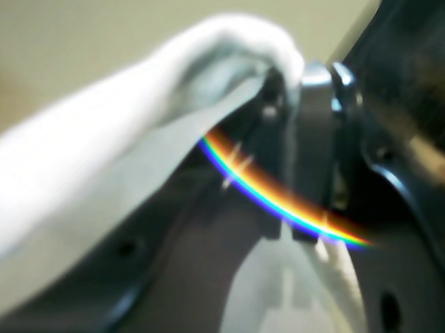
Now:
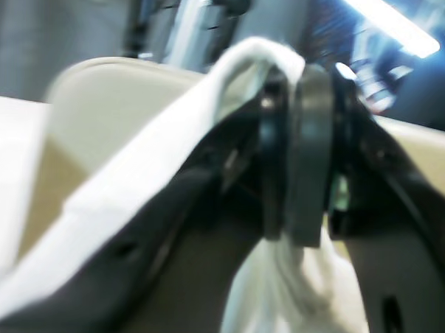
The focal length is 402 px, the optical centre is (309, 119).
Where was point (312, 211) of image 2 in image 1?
moved
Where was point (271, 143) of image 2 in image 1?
moved
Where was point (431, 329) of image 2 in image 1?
on the gripper
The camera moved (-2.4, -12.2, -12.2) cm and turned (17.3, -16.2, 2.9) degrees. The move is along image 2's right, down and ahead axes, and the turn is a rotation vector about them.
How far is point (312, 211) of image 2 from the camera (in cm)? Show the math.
In image 1: it moved, so can't triangulate
Estimated depth ≈ 9.6 cm
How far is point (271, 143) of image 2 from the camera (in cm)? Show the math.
In image 1: it moved, so can't triangulate
Estimated depth ≈ 9.5 cm
